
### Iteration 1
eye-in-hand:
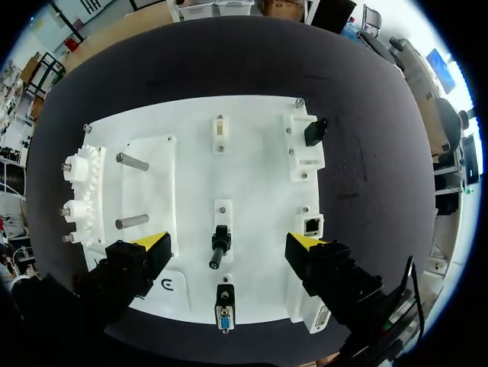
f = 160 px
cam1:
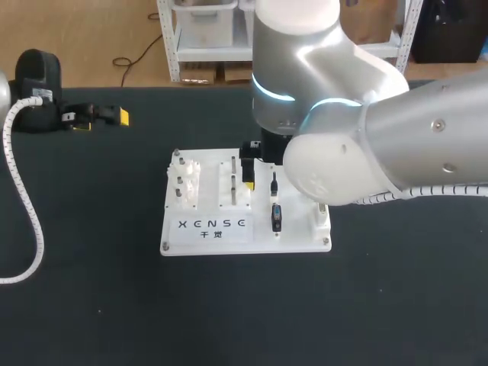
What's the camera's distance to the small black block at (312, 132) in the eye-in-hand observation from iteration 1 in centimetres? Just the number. 10.9

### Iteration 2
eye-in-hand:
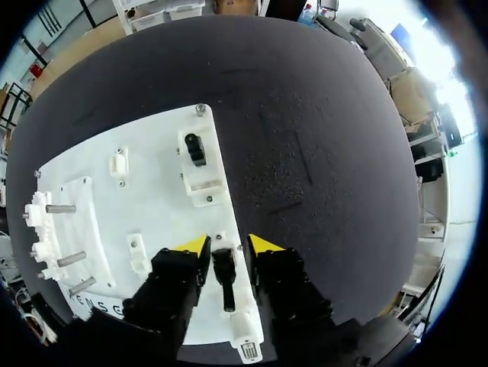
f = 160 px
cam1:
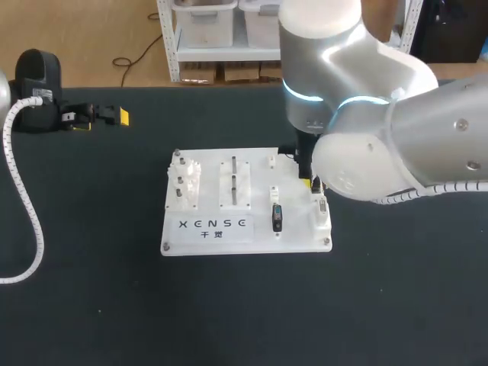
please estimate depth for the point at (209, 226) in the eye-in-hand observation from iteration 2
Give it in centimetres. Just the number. 12.8
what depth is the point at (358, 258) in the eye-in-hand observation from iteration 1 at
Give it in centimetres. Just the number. 14.4

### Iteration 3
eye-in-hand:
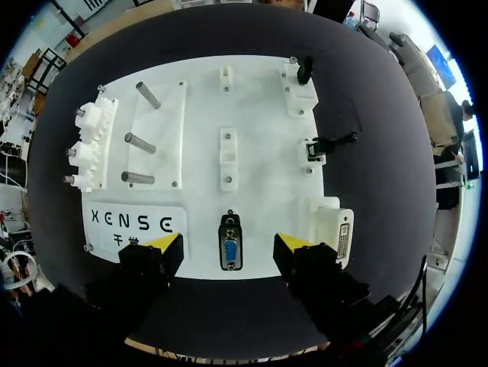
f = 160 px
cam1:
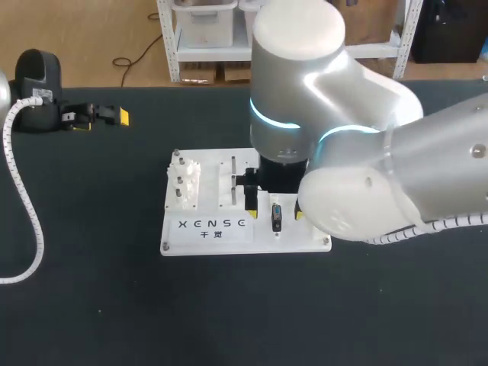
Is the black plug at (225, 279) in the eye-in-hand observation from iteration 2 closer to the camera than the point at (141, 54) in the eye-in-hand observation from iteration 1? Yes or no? yes
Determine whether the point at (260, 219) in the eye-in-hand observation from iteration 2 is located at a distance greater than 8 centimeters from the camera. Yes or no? yes
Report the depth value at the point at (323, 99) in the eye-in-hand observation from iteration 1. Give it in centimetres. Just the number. 16.4
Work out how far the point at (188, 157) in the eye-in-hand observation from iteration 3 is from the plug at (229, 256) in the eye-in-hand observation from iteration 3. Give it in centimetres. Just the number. 9.6
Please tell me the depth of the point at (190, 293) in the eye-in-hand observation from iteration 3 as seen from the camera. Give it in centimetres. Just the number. 14.3
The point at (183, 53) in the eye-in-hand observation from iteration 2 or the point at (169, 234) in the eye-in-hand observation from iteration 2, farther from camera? point at (183, 53) in the eye-in-hand observation from iteration 2
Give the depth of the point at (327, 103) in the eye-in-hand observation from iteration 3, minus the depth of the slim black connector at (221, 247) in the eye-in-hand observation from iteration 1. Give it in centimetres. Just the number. 6.5
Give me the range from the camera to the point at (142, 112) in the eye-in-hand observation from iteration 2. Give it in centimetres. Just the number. 14.2
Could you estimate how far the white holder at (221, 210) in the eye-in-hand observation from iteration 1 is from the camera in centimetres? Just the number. 14.0
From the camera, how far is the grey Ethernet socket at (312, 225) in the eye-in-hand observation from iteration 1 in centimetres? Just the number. 12.5
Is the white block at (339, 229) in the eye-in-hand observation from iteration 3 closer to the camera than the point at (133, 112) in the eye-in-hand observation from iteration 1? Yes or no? yes
